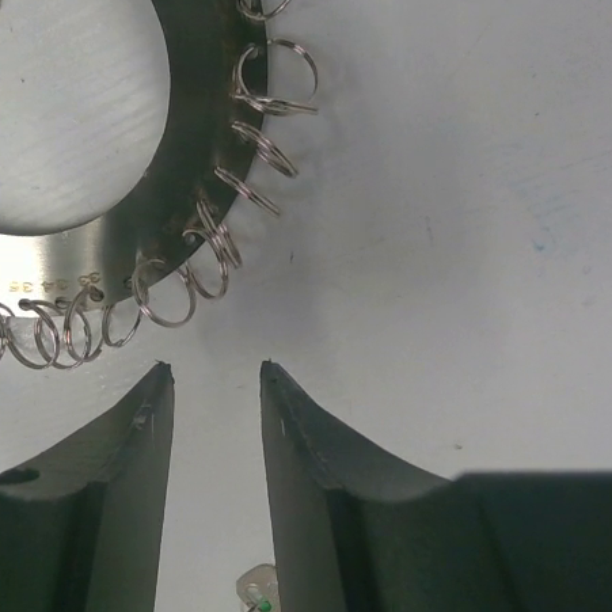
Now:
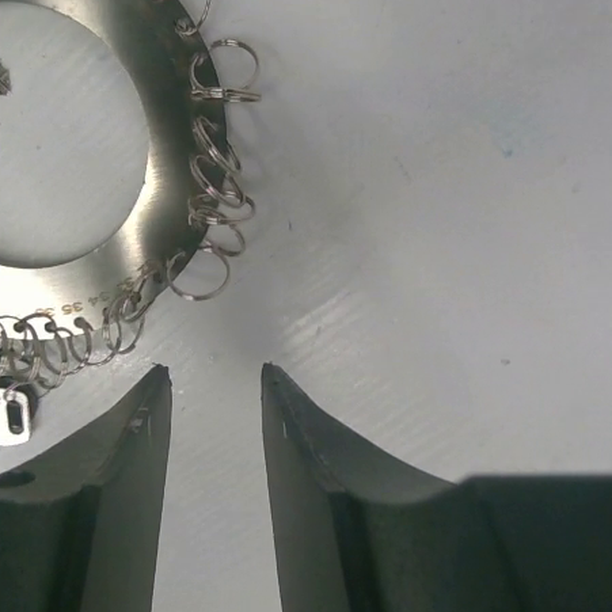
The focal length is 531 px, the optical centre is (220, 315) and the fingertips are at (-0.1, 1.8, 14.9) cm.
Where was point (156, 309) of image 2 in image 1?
[116, 315]
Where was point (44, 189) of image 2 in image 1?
[19, 136]
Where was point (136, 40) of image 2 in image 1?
out of view
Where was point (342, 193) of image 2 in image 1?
[358, 239]
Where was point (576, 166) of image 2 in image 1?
[596, 279]
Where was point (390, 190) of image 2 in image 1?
[408, 252]
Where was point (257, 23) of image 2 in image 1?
[333, 33]
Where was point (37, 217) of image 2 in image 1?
[1, 164]
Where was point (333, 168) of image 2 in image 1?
[358, 216]
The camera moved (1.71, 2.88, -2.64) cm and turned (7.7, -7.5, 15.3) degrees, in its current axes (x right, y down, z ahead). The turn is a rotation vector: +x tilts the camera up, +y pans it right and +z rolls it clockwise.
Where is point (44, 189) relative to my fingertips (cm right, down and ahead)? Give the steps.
Match in image 1: (19, 136)
Lens distortion: small
Without the rotation = (19, 136) rotated by (-7.7, 7.5, -15.3) degrees = (71, 263)
Disparity in y = 263 - 189 = 74 px
Pixels from centre = 263 - 315 = -52 px
Depth = (focal length * move down - pixels from centre * move ahead) / disparity = (531 * 2.88 - (-52) * (-2.64)) / 74 = (1529.28 - 137.28) / 74 = 1392 / 74 = 18.8 cm
Right of the camera = (x - centre x) * depth / focal length = (44 - 220) * 18.8 / 531 = -6.2 cm
Down from the camera = (y - centre y) * depth / focal length = (189 - 315) * 18.8 / 531 = -4.5 cm
From the fingertips = (right, down, depth) - fingertips = (-6.2, -4.5, 18.8) - (-0.1, 1.8, 14.9) = (-6.1, -6.3, 3.9) cm
Between the fingers? no
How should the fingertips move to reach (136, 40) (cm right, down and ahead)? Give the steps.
Match in image 1: out of view, so can't triangulate
Estimated depth: about 17.4 cm
Right of the camera = (x - centre x) * depth / focal length = (136 - 220) * 17.4 / 531 = -2.8 cm
Down from the camera = (y - centre y) * depth / focal length = (40 - 315) * 17.4 / 531 = -9.0 cm
From the fingertips = (right, down, depth) - fingertips = (-2.8, -9.0, 17.4) - (-0.1, 1.8, 14.9) = (-2.7, -10.8, 2.5) cm
Between the fingers? no
